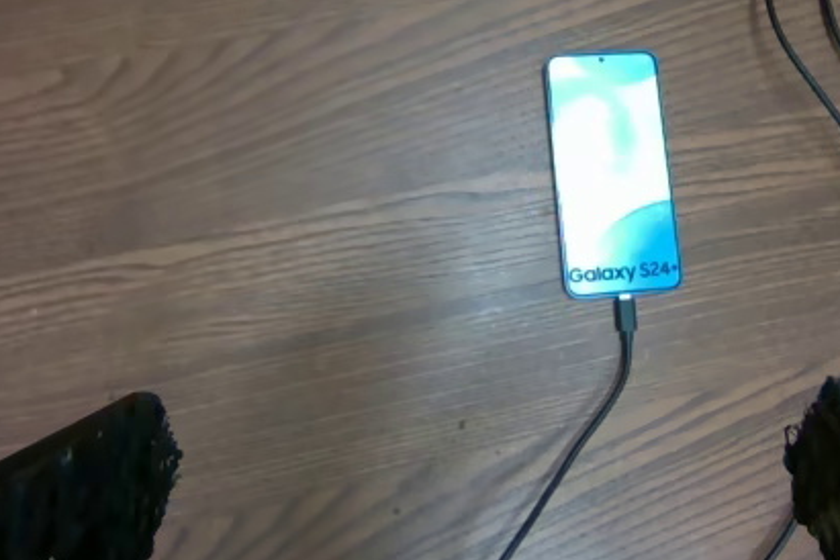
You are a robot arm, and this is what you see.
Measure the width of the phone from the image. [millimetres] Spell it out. Seventy-five millimetres
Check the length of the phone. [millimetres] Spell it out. One hundred fifty-six millimetres
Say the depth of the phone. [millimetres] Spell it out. Four hundred thirty-five millimetres
